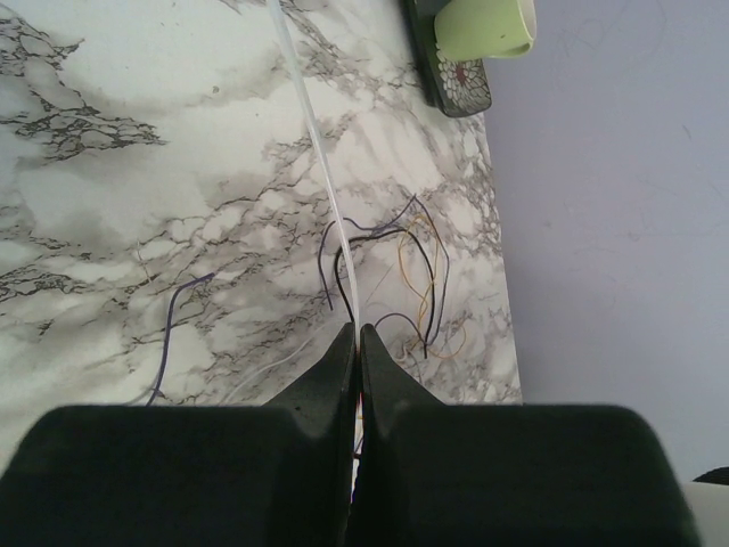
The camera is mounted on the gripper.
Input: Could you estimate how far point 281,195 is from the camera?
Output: 317 mm, roughly.
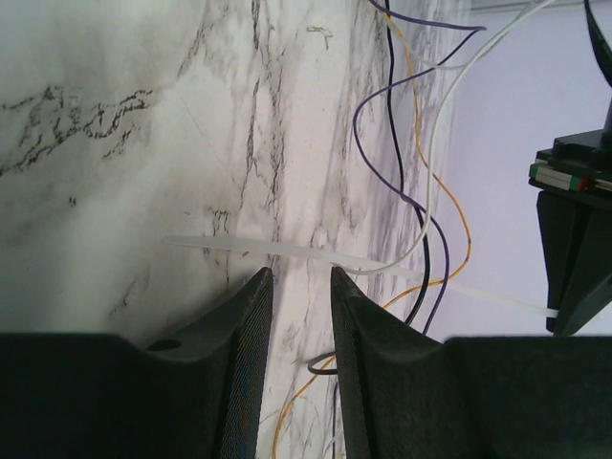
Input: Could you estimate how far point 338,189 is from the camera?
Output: 221 mm, roughly.
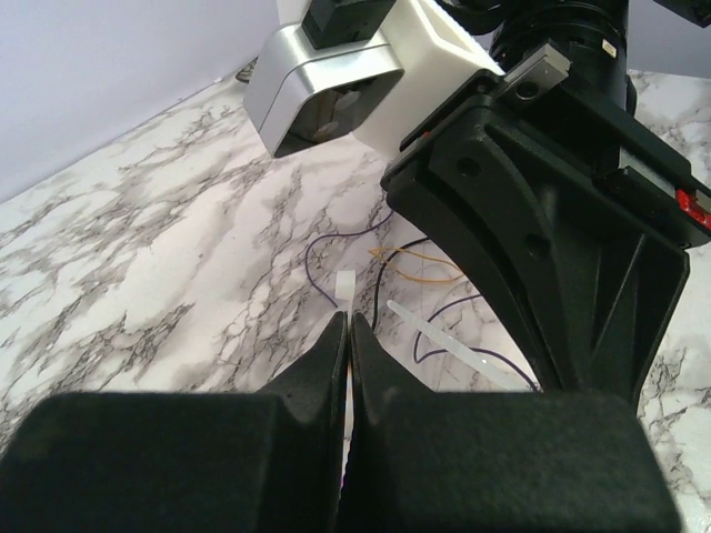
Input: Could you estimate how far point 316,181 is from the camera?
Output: 452 mm, roughly.
